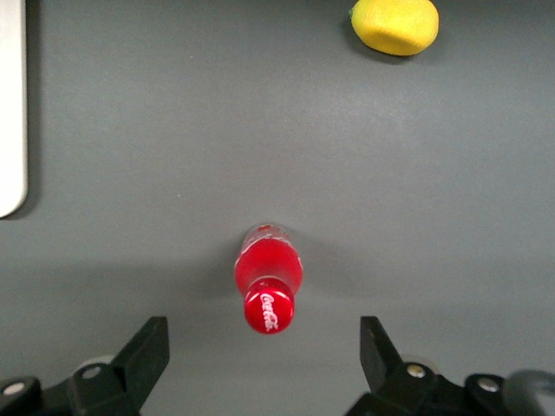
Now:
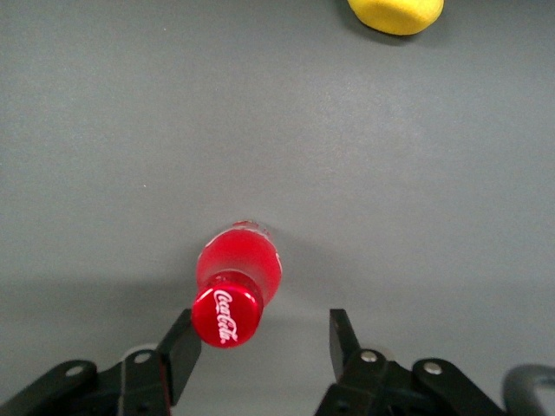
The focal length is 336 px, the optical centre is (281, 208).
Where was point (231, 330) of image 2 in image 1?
[274, 322]
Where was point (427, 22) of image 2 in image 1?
[423, 47]
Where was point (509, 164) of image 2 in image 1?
[498, 167]
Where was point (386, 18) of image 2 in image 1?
[387, 43]
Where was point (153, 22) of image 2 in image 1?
[181, 51]
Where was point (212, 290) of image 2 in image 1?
[258, 294]
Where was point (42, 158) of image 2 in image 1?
[89, 173]
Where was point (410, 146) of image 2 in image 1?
[410, 154]
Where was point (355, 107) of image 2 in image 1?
[360, 120]
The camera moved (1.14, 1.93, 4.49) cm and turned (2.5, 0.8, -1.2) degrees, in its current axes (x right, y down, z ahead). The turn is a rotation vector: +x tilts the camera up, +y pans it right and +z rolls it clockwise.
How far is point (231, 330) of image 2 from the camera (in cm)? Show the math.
Same point in image 1: (274, 322)
Lens distortion: small
Without the rotation = (274, 322) rotated by (-2.5, -0.8, 1.2) degrees = (267, 338)
Shift in x = 267 - 231 = 36 px
Pixels from centre = 267 - 281 = -14 px
Depth = (focal length · move right - pixels from centre · move ahead) / shift = (336 · 1.14 - (-14) · 4.49) / 36 = (383.04 - (-62.86)) / 36 = 445.9 / 36 = 12.4 cm
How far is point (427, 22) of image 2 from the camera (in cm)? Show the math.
Same point in image 1: (423, 47)
Lens distortion: small
Without the rotation = (423, 47) rotated by (-2.5, -0.8, 1.2) degrees = (418, 68)
Shift in y = 68 - 22 = 46 px
Pixels from centre = 68 - 208 = -140 px
Depth = (focal length · move down - pixels from centre · move ahead) / shift = (336 · 1.93 - (-140) · 4.49) / 46 = (648.48 - (-628.6)) / 46 = 1277.08 / 46 = 27.8 cm
